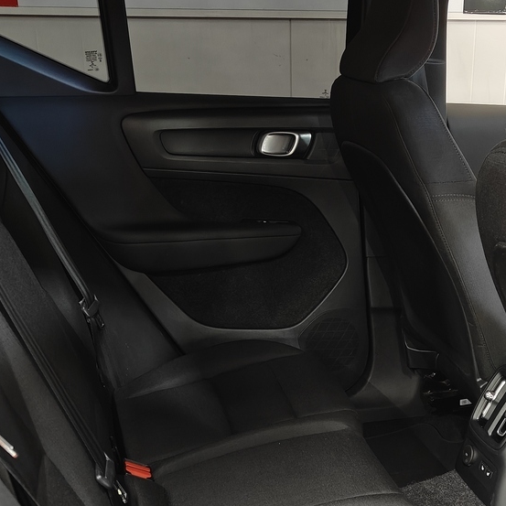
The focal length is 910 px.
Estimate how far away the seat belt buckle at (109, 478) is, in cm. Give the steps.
Edges: (105, 453), (126, 504)
Actual size ≈ 7.5 cm
Apparent size = √((126 − 105)² + (504 − 453)²) = 55 px
Depth = focal length × actual size ÷ apparent size = 910 × 7.5 ÷ 55 = 124.1 cm
